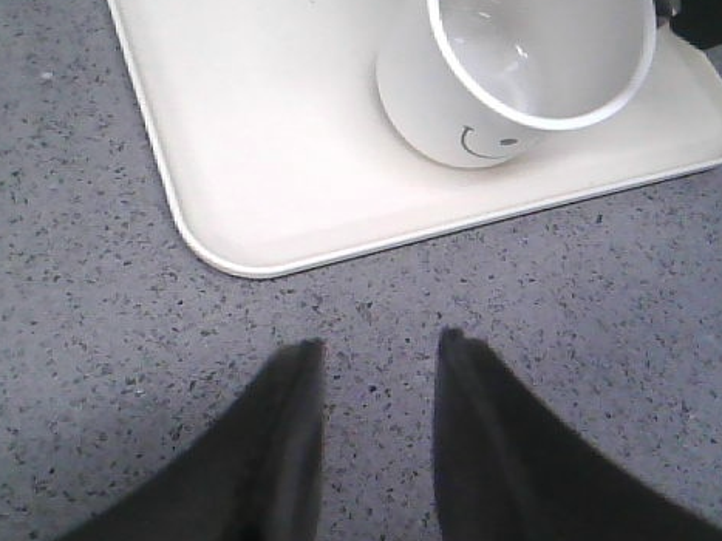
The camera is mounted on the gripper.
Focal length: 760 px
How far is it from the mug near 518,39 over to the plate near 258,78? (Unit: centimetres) About 12.3 cm apart.
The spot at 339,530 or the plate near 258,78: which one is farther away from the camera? The plate near 258,78 is farther.
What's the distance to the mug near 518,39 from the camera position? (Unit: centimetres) Estimated at 34.6 cm.
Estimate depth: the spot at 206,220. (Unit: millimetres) The camera is 314 mm from the spot at 206,220.
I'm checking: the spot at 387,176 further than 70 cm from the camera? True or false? False
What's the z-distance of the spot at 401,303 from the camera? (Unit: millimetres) Looks like 319 mm.
